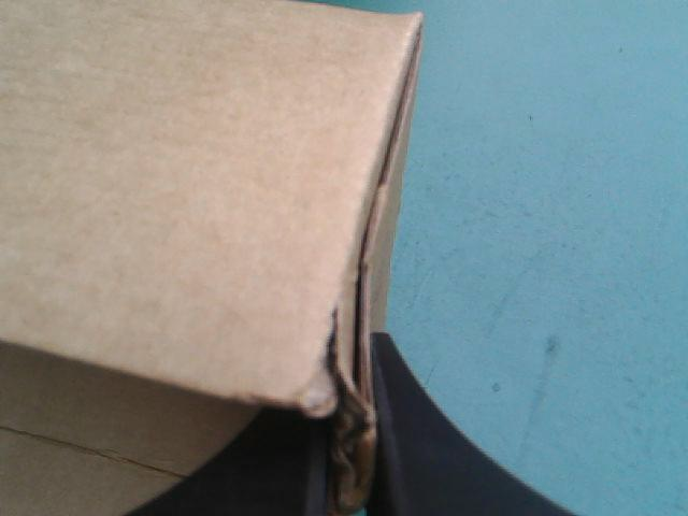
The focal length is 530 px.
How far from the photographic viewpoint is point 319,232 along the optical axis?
0.310ft

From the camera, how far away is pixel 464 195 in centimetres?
31.8

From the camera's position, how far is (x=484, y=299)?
0.29 meters

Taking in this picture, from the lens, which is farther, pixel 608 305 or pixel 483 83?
pixel 483 83

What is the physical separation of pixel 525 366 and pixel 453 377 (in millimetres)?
38

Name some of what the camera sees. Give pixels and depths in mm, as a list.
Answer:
- doubled wall [184, 194]: 98 mm

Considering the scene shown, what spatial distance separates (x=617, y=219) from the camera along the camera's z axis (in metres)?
0.31

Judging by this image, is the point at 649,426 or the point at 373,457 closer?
the point at 373,457

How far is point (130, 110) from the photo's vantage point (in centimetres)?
10.9

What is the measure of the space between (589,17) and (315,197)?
1.203 feet

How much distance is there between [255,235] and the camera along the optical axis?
93 millimetres

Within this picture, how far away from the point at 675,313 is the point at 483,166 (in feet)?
0.43

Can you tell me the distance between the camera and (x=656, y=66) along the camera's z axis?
1.187 ft

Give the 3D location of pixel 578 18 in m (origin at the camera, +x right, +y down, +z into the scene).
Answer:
(0.168, -0.152, 0.381)

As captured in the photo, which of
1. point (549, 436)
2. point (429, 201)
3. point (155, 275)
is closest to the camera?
point (155, 275)

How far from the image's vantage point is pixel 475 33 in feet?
1.23

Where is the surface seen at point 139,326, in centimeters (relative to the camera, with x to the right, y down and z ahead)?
(-3.2, 1.5, 8.4)

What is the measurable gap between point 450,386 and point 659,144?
0.20 m
